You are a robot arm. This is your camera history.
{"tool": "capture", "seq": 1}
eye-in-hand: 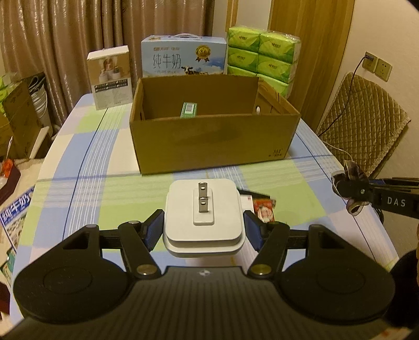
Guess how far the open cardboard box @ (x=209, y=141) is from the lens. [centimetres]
35.8 cm.
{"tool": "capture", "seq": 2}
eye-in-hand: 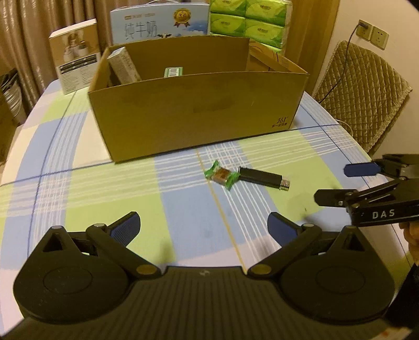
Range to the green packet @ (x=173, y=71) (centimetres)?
30.6 cm.
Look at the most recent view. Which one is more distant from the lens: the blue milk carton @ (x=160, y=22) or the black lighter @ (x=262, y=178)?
The blue milk carton.
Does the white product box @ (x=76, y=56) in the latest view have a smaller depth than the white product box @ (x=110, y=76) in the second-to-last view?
Yes.
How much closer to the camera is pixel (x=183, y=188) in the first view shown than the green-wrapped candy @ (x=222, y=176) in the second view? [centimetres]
11.6 cm.
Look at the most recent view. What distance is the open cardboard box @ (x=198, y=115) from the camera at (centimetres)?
26.7 cm.
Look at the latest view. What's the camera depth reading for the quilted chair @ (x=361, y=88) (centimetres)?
58.9 cm.
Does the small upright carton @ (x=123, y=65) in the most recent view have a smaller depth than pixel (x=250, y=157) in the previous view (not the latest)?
Yes.
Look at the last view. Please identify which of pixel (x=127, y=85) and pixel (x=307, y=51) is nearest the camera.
Pixel (x=127, y=85).
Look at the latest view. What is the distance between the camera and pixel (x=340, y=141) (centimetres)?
36.4 cm.
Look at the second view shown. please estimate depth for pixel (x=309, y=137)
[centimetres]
35.8 cm.
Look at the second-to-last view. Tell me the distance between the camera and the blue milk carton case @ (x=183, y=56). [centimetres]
54.4 cm.
